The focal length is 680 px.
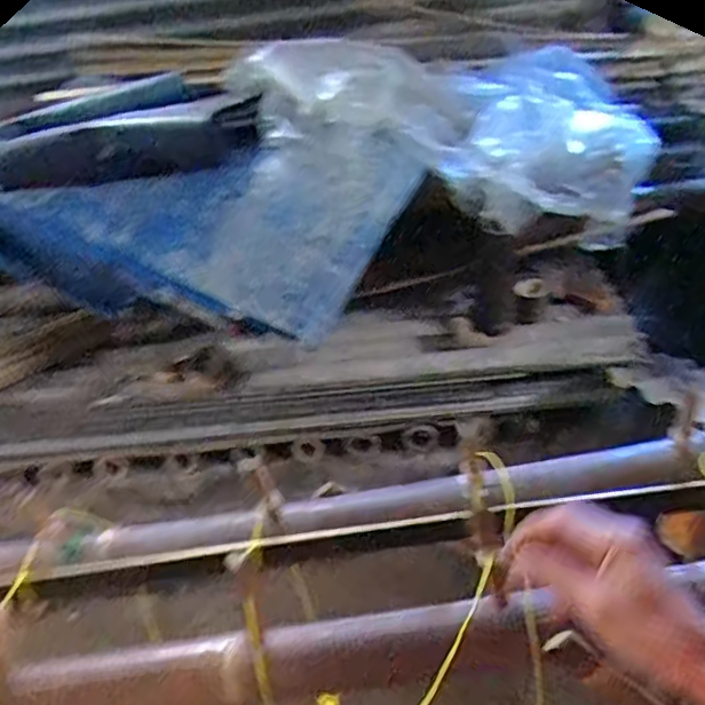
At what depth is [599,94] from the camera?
4.194 ft

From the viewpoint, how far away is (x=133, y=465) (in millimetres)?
1614

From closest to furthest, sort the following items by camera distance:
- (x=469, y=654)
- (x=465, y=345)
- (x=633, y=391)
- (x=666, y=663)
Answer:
(x=666, y=663)
(x=469, y=654)
(x=633, y=391)
(x=465, y=345)

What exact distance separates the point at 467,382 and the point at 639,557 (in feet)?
3.470

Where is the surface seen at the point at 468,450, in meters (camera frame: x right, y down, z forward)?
(0.272, 0.229, 1.597)

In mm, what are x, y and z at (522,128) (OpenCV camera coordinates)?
(302, -397, 1213)

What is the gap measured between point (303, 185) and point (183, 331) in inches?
17.07

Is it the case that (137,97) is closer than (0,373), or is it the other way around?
(137,97)

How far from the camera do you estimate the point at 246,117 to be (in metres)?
1.138

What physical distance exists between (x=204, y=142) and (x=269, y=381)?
0.526 m

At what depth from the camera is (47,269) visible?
1356 mm

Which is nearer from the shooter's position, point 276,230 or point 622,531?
point 622,531

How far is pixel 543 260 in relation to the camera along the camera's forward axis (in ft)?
4.647

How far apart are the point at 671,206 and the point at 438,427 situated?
66.5cm

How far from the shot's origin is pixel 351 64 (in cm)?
110.9

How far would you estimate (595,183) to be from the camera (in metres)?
1.233

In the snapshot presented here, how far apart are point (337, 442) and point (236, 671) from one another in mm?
1072

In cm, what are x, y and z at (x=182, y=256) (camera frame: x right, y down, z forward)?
(-29.5, -16.6, 118.7)

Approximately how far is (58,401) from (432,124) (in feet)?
3.418

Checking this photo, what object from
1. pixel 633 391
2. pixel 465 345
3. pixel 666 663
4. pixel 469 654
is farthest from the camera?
pixel 465 345

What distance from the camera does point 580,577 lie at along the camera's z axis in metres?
0.388

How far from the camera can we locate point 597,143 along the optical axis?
1.127 m

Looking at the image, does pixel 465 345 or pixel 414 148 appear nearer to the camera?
pixel 414 148
